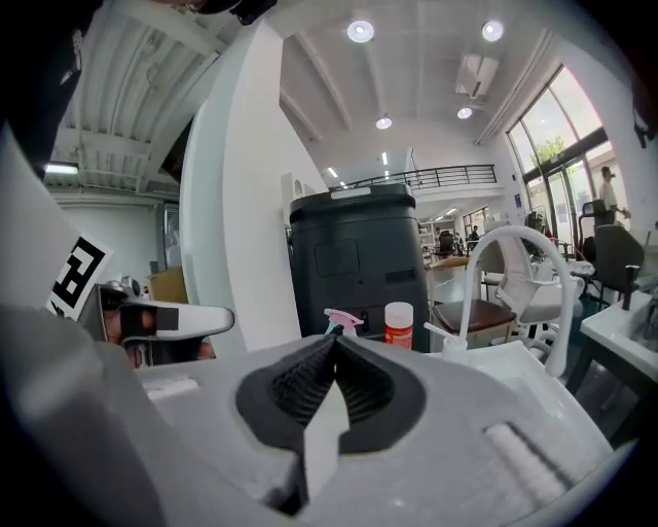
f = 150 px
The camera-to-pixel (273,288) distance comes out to 18.6 inches.
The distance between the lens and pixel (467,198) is 175.2 inches.
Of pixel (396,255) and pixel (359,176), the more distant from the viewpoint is pixel (359,176).
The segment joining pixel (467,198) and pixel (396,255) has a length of 261.0 inches.
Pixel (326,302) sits 23.3 inches from the camera.
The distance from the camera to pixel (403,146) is 193.9 inches.
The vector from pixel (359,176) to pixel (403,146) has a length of 85.1 inches.
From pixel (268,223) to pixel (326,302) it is 14.0 inches.
